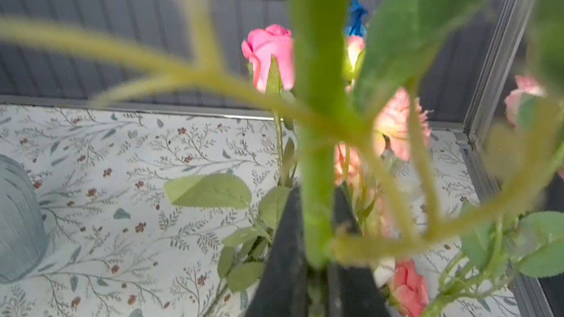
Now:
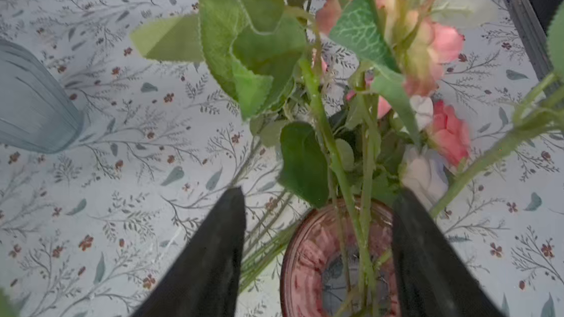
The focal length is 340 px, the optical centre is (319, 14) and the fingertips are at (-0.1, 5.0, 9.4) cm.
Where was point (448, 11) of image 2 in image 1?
[393, 192]
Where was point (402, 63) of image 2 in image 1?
[363, 226]
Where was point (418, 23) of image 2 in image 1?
[375, 198]
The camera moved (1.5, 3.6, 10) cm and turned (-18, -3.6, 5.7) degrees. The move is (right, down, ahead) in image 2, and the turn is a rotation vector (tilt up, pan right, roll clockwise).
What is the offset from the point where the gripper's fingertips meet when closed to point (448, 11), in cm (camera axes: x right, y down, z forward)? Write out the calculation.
Same point in image 1: (393, 192)
Lens distortion: small, but non-square pixels can throw off triangulation
Estimated depth ≈ 16.0 cm
Right of the camera = (x - centre x) * depth / focal length = (448 - 319) * 16.0 / 340 = 6.1 cm
Down from the camera = (y - centre y) * depth / focal length = (11 - 14) * 16.0 / 340 = -0.1 cm
Offset = (right, down, depth) - fingertips = (6.1, -0.1, 16.0) - (-0.1, 5.0, 9.4) = (6.2, -5.1, 6.6) cm
Between the fingers? no
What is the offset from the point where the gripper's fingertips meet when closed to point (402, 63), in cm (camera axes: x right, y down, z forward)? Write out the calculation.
Same point in image 1: (363, 226)
Lens distortion: small, but non-square pixels can throw off triangulation
Estimated depth ≈ 17.4 cm
Right of the camera = (x - centre x) * depth / focal length = (402 - 319) * 17.4 / 340 = 4.2 cm
Down from the camera = (y - centre y) * depth / focal length = (63 - 14) * 17.4 / 340 = 2.5 cm
Offset = (right, down, depth) - fingertips = (4.2, 2.5, 17.4) - (-0.1, 5.0, 9.4) = (4.3, -2.5, 8.0) cm
Between the fingers? no
